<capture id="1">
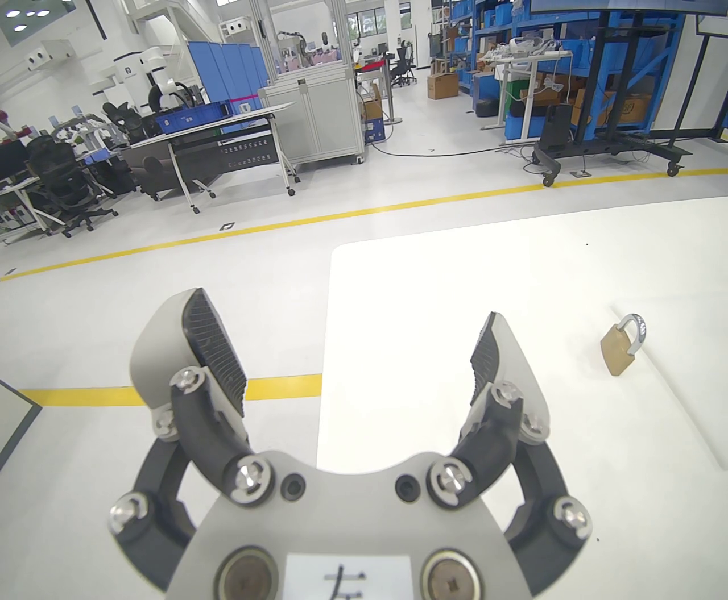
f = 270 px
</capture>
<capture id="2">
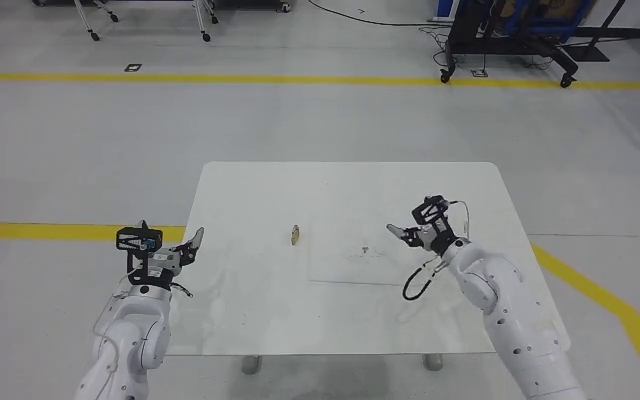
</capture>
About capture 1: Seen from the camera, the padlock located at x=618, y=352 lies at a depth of 26cm.
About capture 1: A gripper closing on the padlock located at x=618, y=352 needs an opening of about 3cm.
